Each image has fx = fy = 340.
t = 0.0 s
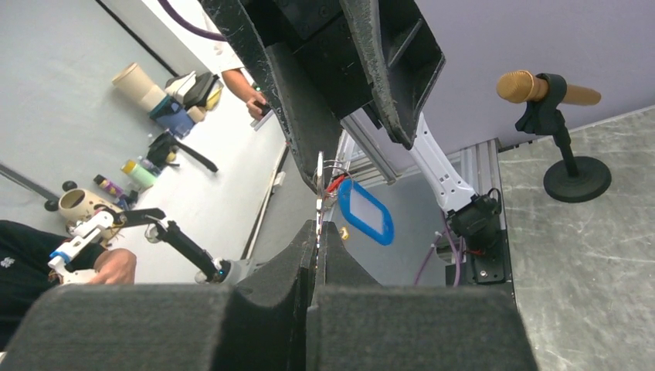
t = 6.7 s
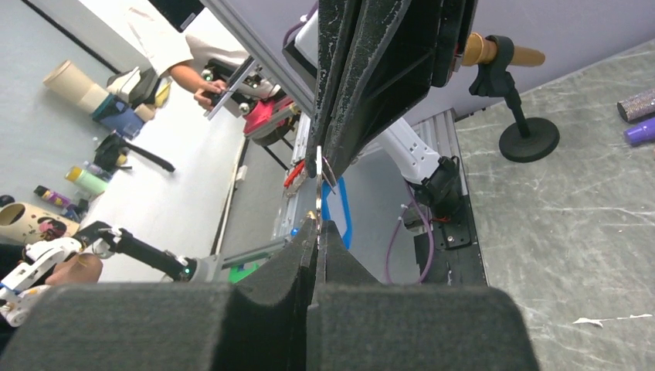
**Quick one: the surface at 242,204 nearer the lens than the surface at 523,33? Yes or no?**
No.

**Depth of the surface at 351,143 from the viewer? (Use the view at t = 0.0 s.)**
128.6 centimeters.

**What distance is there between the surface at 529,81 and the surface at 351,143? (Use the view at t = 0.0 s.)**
82.1 centimeters.

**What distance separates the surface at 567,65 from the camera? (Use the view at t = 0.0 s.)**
68.6 centimeters.

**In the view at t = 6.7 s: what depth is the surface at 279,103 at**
150.0 centimeters.

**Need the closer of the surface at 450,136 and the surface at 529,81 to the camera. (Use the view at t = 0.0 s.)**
The surface at 529,81.

